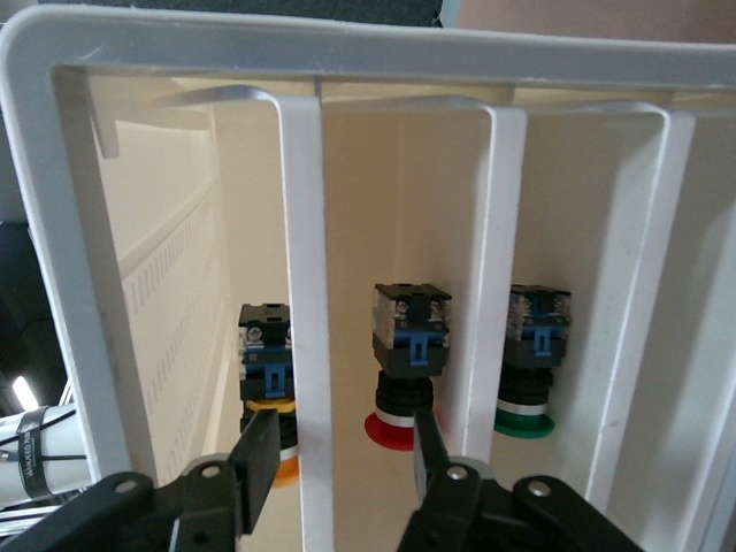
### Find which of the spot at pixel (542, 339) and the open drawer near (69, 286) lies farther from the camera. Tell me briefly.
The spot at pixel (542, 339), it's more distant.

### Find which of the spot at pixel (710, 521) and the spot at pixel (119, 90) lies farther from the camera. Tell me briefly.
The spot at pixel (710, 521), it's more distant.

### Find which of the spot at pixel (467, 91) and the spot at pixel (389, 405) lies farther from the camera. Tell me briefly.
The spot at pixel (389, 405), it's more distant.

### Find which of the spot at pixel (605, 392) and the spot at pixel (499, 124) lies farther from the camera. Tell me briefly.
The spot at pixel (605, 392), it's more distant.

